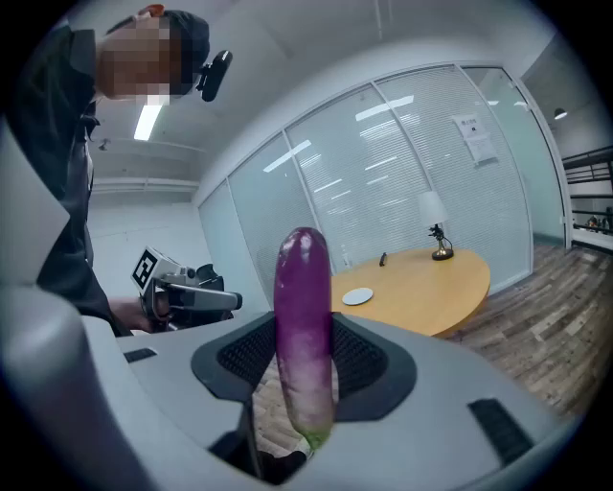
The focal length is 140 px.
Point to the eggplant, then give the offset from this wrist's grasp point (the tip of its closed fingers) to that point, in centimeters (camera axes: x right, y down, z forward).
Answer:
(303, 316), offset (0.5, -0.3, -1.3)

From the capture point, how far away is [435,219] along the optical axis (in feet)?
2.021

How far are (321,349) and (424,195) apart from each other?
3.011ft

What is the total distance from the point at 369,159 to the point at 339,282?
3.617ft

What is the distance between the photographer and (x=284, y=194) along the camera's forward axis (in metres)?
1.601

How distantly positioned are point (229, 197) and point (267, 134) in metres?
1.082

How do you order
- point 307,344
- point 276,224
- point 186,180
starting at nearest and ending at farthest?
point 307,344 < point 276,224 < point 186,180

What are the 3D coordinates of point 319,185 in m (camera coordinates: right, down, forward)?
(0.137, -0.590, 1.398)

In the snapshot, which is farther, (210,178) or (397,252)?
(210,178)

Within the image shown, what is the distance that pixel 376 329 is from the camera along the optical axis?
0.069 meters

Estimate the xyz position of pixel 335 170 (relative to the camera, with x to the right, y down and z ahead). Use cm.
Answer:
(28.8, -71.3, 129.6)

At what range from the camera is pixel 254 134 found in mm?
1651

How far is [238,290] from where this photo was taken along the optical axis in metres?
2.346

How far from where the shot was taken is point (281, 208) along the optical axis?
165.5 centimetres

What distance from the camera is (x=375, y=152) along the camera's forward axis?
3.628 ft

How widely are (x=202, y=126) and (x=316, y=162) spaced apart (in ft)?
8.392

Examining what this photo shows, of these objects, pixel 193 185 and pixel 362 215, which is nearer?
pixel 362 215

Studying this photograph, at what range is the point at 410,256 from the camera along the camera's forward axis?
2.985ft
